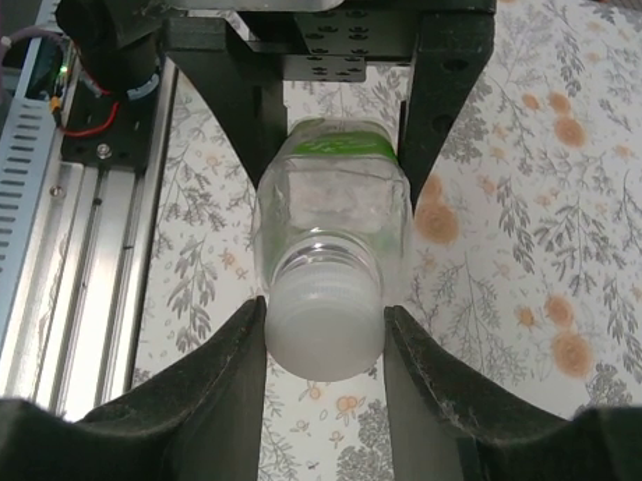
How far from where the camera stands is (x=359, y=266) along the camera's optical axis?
0.502 ft

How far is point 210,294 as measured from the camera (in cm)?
44.8

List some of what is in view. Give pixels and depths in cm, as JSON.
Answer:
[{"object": "white cap", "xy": [325, 339], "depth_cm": 14.2}]

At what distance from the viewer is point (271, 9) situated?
0.399 ft

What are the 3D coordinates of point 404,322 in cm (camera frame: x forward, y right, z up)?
(12.6, 1.9, -1.9)

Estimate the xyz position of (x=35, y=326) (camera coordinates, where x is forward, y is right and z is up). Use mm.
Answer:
(410, -212, -64)

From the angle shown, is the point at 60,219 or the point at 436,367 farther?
the point at 60,219

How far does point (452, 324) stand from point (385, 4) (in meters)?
0.366

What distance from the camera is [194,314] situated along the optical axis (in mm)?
439

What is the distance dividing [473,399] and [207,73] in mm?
141

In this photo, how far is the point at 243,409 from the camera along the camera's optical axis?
10.4 cm

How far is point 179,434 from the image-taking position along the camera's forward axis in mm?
64

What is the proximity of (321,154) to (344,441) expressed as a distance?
295mm

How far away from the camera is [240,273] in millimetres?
461

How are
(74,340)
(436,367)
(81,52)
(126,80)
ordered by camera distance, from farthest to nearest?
(126,80) > (81,52) > (74,340) > (436,367)

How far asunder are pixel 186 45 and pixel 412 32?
72 millimetres

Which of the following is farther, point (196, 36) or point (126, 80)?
point (126, 80)

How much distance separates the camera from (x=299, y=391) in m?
0.431
